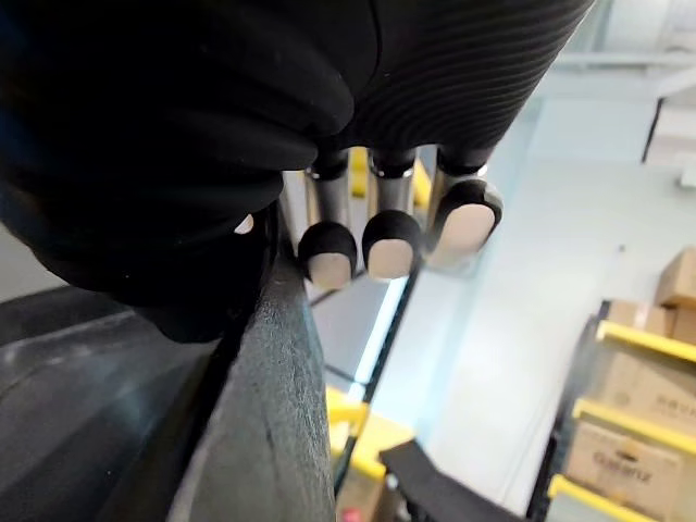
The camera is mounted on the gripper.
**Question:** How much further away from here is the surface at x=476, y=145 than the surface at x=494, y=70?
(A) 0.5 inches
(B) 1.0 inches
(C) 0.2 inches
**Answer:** (B)

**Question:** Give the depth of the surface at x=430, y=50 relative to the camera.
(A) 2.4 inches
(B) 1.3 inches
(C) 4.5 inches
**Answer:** (A)

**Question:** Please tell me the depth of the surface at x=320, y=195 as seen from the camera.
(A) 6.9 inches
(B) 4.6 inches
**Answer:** (B)

